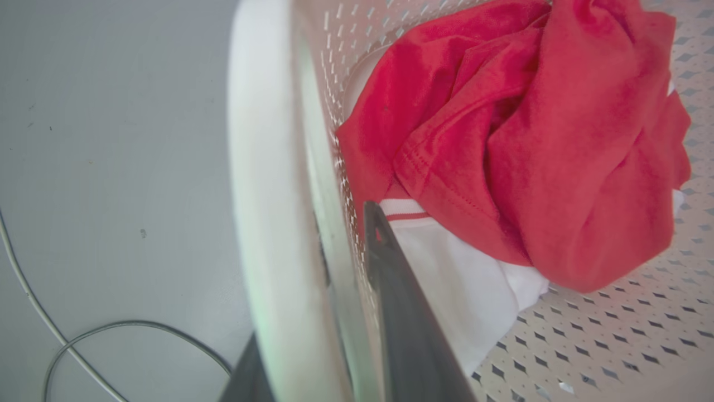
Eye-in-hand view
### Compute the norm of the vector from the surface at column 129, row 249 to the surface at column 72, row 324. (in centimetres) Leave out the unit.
15.4

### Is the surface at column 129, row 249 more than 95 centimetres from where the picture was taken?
No

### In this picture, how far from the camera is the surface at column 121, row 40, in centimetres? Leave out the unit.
40.7

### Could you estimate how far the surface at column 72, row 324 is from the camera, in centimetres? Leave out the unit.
39.8

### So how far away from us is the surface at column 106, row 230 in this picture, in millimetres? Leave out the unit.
405

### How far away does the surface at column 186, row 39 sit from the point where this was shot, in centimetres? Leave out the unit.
41.3

